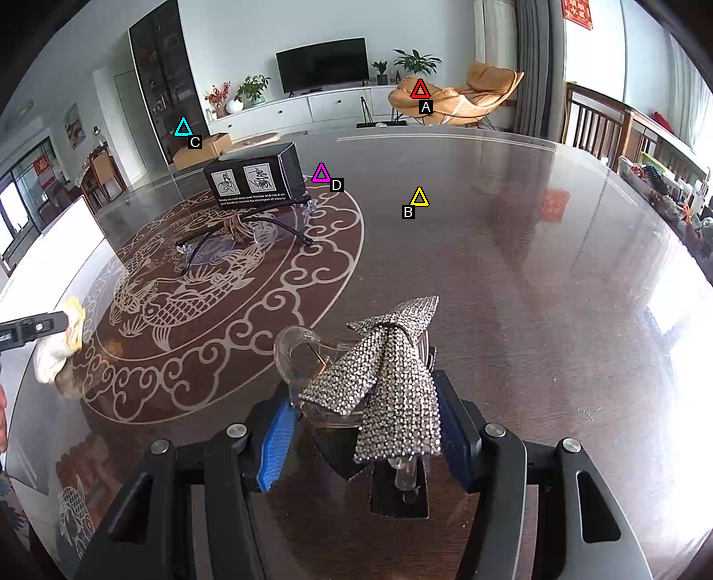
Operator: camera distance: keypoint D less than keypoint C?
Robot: yes
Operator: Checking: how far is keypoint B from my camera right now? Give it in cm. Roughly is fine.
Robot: 24
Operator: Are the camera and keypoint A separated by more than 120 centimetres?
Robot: yes
